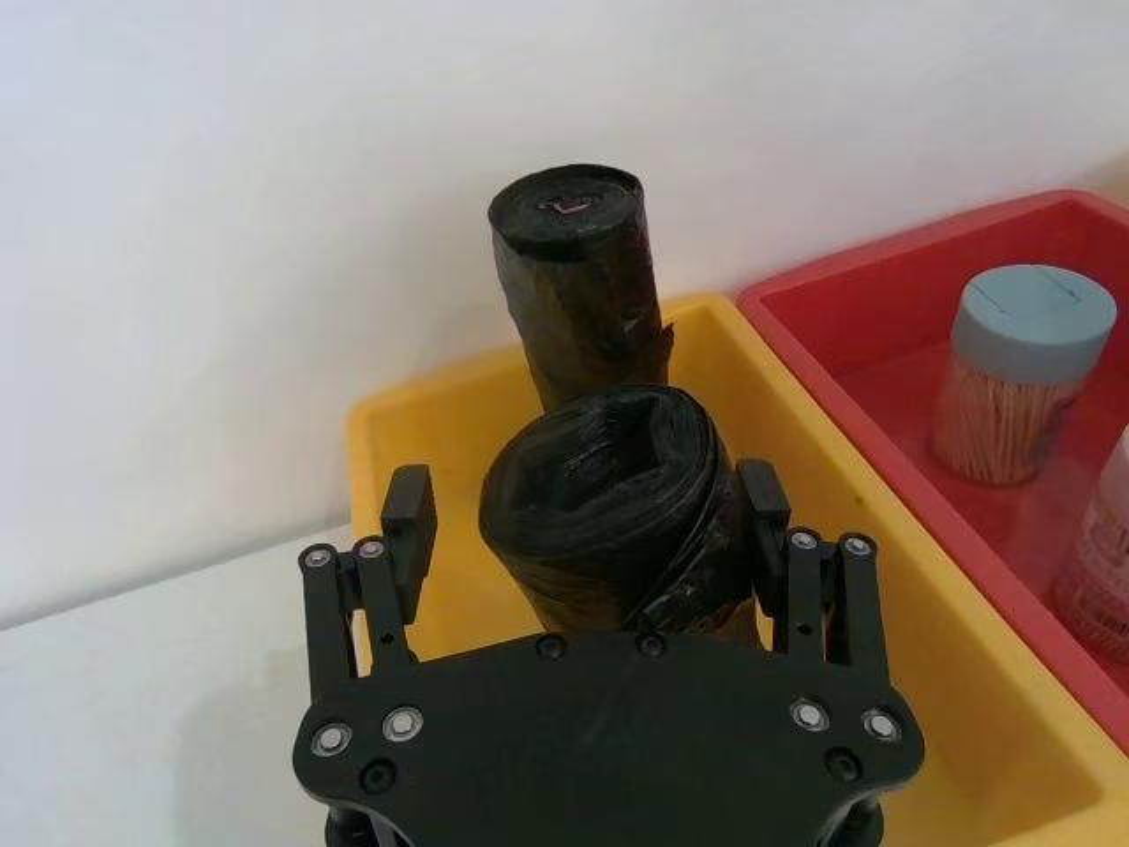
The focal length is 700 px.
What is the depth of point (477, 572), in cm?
30.9
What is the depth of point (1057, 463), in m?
0.299
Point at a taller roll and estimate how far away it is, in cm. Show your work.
Pixel: (570, 224)
Edge pixels: (507, 298), (652, 268)
Apparent span = sqrt((652 - 507)^2 + (298 - 268)^2) = 148 px
Physical span: about 4.5 cm
Depth = focal length * physical span / apparent span = 700 * 4.5 / 148 = 21.3 cm
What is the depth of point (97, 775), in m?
0.270
